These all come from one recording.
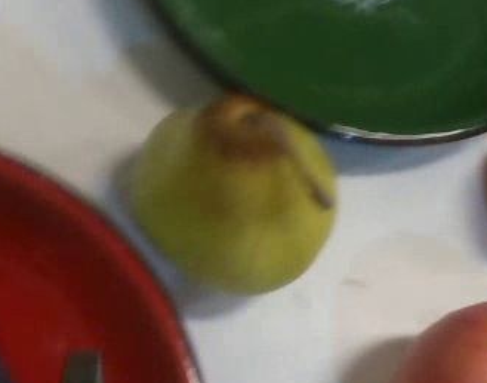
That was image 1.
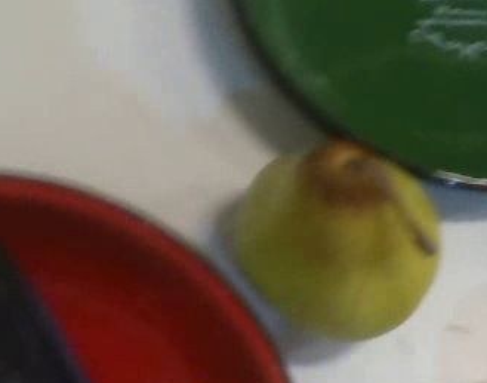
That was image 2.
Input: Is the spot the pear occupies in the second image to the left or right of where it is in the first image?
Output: right
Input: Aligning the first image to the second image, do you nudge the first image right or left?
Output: right
